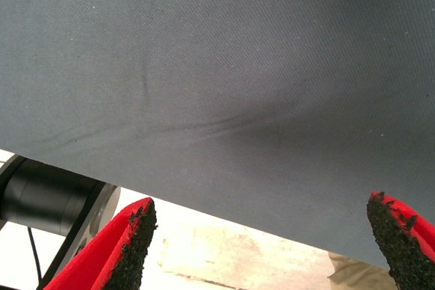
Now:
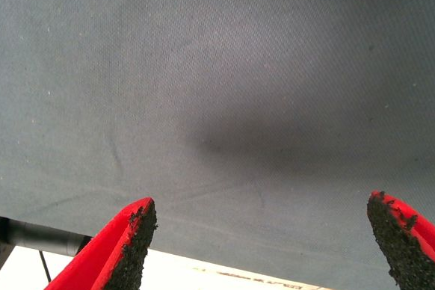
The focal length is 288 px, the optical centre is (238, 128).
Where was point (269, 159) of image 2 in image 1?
[292, 90]
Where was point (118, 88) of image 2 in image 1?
[161, 4]
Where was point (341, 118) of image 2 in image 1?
[365, 45]
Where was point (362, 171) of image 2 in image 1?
[378, 107]
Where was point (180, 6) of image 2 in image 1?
out of view
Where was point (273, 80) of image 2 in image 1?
[307, 1]
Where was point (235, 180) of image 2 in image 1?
[257, 114]
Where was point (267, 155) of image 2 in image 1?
[290, 85]
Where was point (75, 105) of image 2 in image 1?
[117, 21]
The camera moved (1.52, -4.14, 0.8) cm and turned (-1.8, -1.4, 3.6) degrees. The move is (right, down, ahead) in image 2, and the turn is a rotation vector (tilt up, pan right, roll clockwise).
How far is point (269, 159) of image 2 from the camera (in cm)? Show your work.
Match in image 1: (292, 90)
Lens distortion: small
Without the rotation = (292, 90) rotated by (1.8, 1.4, -3.6) degrees = (297, 77)
Shift in y = 77 - 159 = -82 px
Pixels from centre = 77 - 128 = -51 px
Depth = (focal length · move down - pixels from centre · move ahead) / shift = (288 · (-4.14) - (-51) · 0.8) / (-82) = (-1192.32 - (-40.8)) / (-82) = -1151.52 / (-82) = 14.0 cm
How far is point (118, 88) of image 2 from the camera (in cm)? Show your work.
Match in image 1: (161, 4)
Lens distortion: small
Without the rotation = (161, 4) rotated by (1.8, 1.4, -3.6) degrees = (160, -1)
Shift in y = -1 - 88 = -89 px
Pixels from centre = -1 - 128 = -129 px
Depth = (focal length · move down - pixels from centre · move ahead) / shift = (288 · (-4.14) - (-129) · 0.8) / (-89) = (-1192.32 - (-103.2)) / (-89) = -1089.12 / (-89) = 12.2 cm
